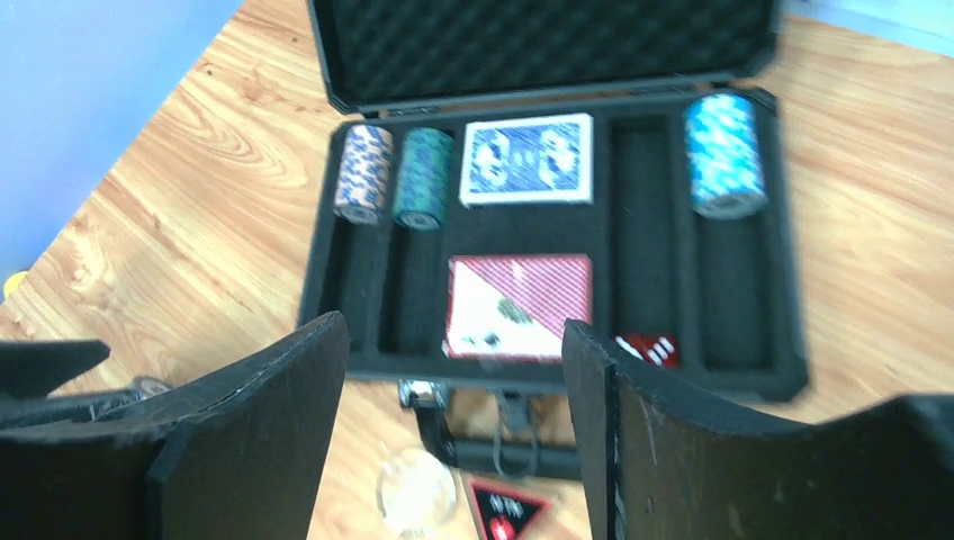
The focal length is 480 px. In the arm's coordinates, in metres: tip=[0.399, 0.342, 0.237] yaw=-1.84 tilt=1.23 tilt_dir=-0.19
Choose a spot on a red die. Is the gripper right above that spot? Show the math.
Red die: pixel (654, 349)
Going straight down, the gripper lands at: (528, 383)
Offset right in the image ≈ 0.078 m
Offset up in the image ≈ 0.018 m
Image right, in the arm's axes = (cos(yaw), sin(yaw)) = (cos(-1.84), sin(-1.84)) = (-0.266, -0.964)
Image up, in the arm's axes = (-sin(yaw), cos(yaw)) = (0.964, -0.266)
Move = offset right × image right + offset up × image up = 0.078 × (-0.266, -0.964) + 0.018 × (0.964, -0.266) = (-0.003, -0.080) m
Target = tip + move = (0.399, 0.342) + (-0.003, -0.080) = (0.396, 0.262) m
Length of the move = √((-0.003)² + (-0.080)²) = 0.080 m
Lined up (within 0.02 m)? 0.080 ≥ 0.02, so no
